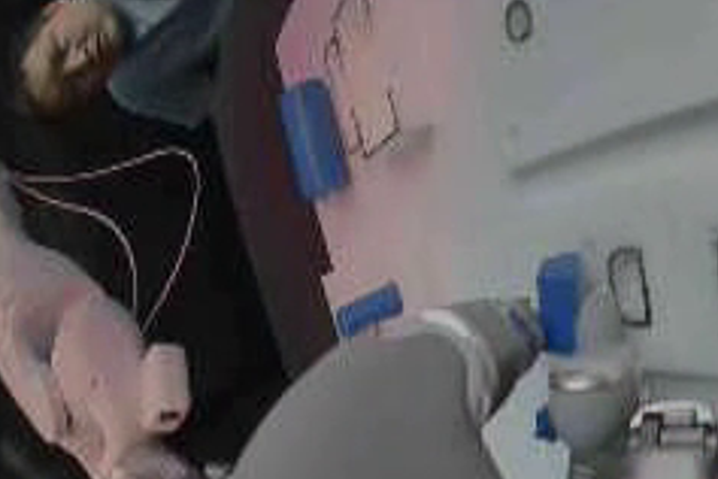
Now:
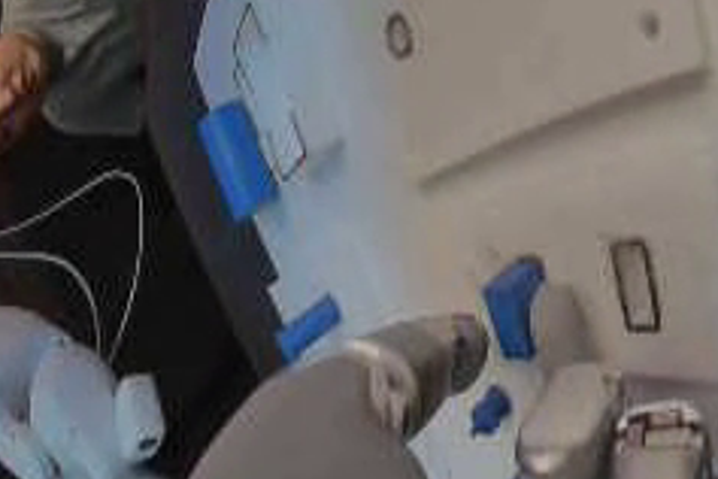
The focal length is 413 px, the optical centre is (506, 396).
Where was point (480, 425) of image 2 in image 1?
[544, 430]
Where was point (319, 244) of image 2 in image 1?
[389, 231]
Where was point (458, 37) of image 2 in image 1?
[582, 26]
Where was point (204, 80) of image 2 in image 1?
[285, 60]
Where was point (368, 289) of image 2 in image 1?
[437, 279]
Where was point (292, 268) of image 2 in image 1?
[354, 255]
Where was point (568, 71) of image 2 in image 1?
[691, 67]
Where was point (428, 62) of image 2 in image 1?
[546, 49]
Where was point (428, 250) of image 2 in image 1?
[515, 240]
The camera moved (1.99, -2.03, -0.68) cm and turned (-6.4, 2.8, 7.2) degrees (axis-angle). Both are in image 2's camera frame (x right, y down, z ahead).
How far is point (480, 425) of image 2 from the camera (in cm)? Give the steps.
Same point in image 1: (544, 430)
Lens distortion: too large to triangulate
Depth by eye ≈ 18.6 cm
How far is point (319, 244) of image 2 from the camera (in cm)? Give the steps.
Same point in image 1: (389, 231)
Lens distortion: too large to triangulate
Depth by eye ≈ 21.9 cm
